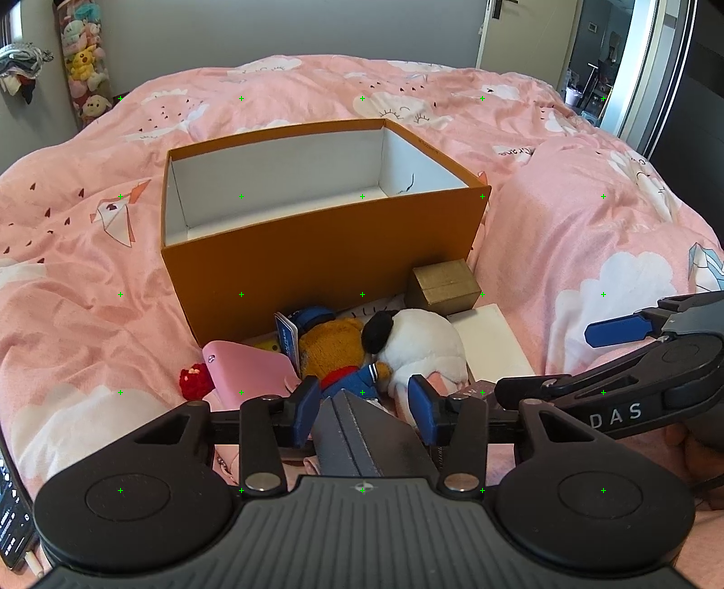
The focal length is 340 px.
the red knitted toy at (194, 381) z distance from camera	9.7 inches
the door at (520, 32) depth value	60.8 inches
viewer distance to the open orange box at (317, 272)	11.2 inches
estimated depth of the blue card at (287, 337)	11.0 inches
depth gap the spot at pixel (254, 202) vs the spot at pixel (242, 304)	6.6 inches
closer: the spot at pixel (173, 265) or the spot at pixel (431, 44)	The spot at pixel (173, 265)
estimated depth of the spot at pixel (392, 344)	10.4 inches
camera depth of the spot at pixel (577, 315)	11.3 inches
